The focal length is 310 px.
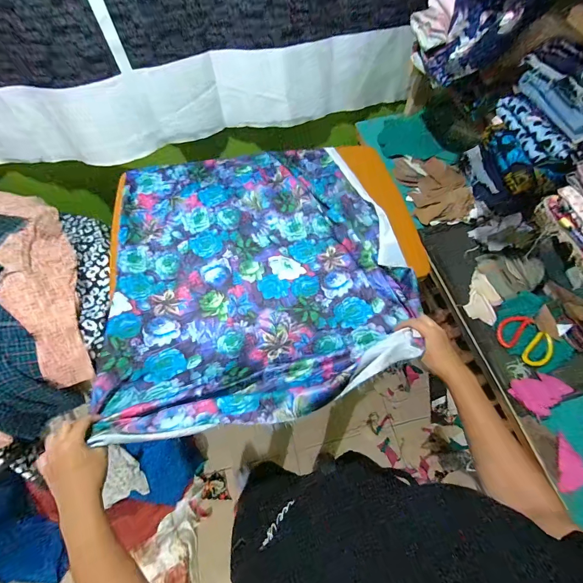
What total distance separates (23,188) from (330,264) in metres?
1.13

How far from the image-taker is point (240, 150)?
121.0cm

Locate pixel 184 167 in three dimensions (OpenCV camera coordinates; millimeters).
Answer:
(-296, -341, 879)

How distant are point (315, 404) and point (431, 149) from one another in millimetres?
1015

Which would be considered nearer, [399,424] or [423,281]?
[423,281]

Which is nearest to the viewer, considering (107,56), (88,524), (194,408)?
(88,524)

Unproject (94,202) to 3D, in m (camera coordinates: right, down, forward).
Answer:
(-0.729, -0.323, 1.175)

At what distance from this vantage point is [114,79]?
91.3 centimetres

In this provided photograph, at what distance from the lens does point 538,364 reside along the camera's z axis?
723 mm

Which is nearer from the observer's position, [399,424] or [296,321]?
[296,321]

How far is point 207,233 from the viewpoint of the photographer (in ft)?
2.49

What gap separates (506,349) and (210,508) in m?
1.12

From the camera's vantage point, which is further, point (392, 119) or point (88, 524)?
point (392, 119)

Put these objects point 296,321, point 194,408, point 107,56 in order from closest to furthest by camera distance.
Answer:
point 194,408, point 296,321, point 107,56

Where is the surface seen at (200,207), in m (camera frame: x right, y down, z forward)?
(-0.226, -0.207, 0.790)

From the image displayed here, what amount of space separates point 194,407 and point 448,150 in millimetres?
1131

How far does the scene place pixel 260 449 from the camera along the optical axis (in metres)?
1.20

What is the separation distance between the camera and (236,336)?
0.65 metres

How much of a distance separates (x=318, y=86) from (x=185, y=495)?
1.52 m

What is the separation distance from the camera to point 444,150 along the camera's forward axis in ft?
3.54

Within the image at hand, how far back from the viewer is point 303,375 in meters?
0.57

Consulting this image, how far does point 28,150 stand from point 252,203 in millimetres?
814

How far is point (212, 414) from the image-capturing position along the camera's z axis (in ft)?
1.62
